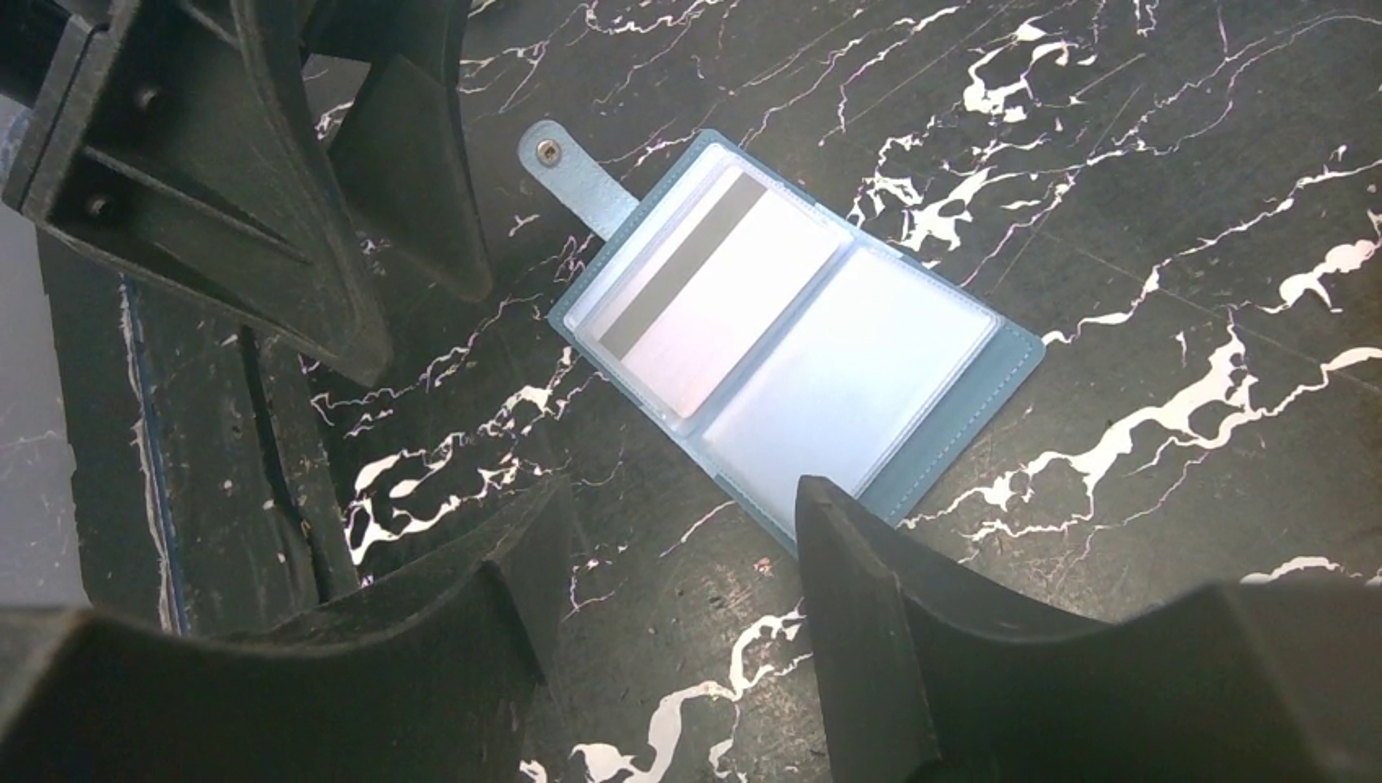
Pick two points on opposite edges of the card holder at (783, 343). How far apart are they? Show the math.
Actual size ≈ 19.6 cm
Edges: (540, 122), (944, 470)
Size in pixels = sqrt((944 - 540)^2 + (470 - 122)^2) = 533 px
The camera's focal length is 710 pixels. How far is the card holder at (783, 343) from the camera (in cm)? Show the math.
Distance = focal length * actual size / size in pixels = 710 * 19.6 / 533 = 26.1 cm
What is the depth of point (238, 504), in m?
0.34
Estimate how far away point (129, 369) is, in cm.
37.8
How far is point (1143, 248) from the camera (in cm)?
23.1
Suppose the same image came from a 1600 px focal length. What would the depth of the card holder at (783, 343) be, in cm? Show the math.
Distance = focal length * actual size / size in pixels = 1600 * 19.6 / 533 = 58.8 cm
